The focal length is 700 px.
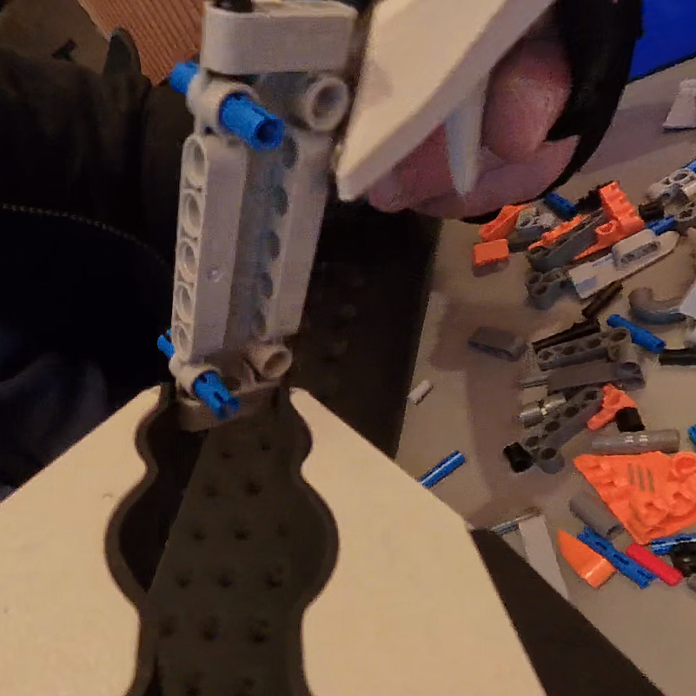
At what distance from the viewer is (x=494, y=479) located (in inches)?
10.31

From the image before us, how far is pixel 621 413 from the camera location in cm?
25.1

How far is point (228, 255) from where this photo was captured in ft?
0.39

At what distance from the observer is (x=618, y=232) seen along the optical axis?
0.31 meters

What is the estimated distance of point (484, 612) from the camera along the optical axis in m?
0.08

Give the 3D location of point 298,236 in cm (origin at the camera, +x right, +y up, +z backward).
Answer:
(-1.0, 1.7, -12.1)

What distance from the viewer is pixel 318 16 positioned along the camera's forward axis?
10.6cm

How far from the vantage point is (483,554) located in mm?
91

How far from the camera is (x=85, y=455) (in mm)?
101

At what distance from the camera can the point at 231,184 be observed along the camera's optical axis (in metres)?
0.11
